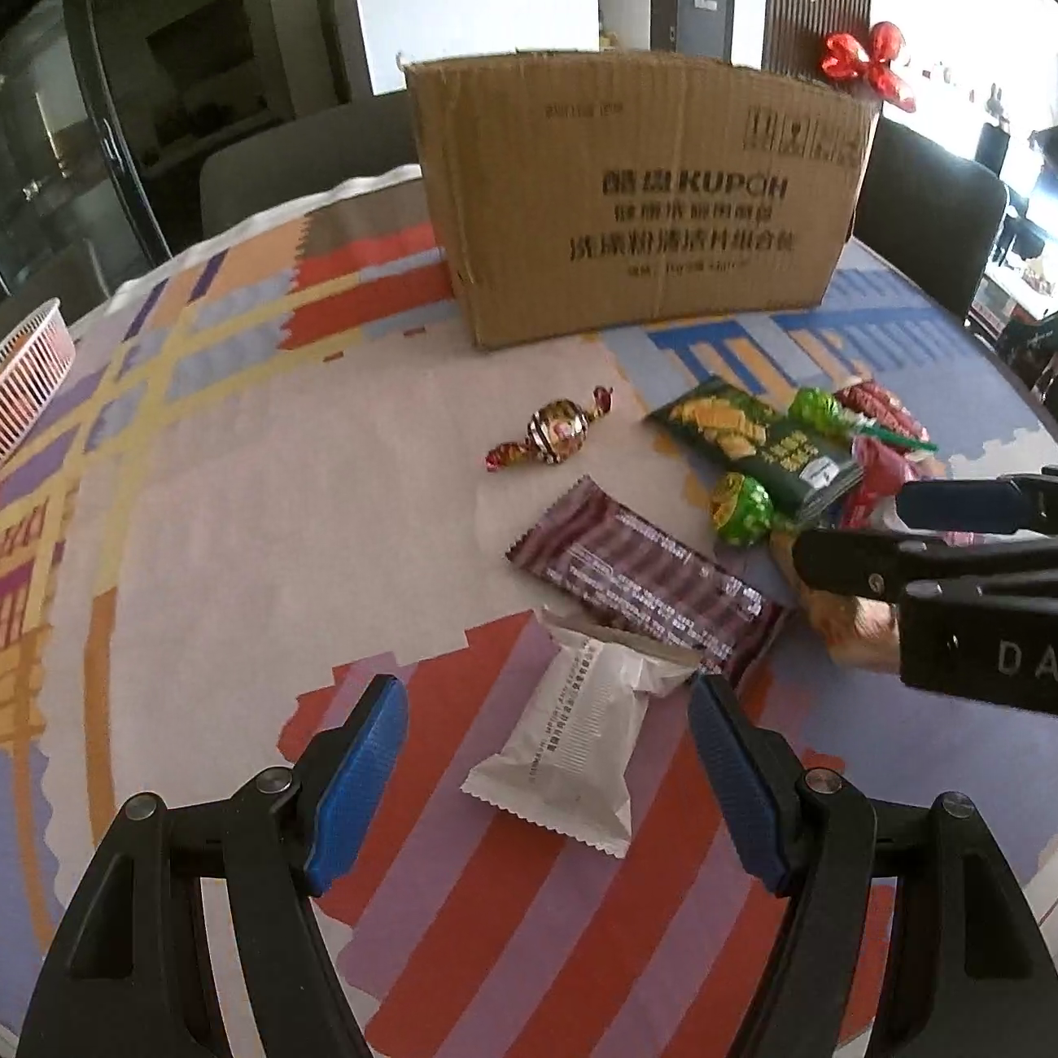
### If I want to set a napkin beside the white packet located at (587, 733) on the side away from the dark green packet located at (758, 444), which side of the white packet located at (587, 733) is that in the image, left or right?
left

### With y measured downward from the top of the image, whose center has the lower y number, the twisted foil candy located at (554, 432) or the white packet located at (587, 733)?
the twisted foil candy

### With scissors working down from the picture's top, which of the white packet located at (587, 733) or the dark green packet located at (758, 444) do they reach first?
the dark green packet

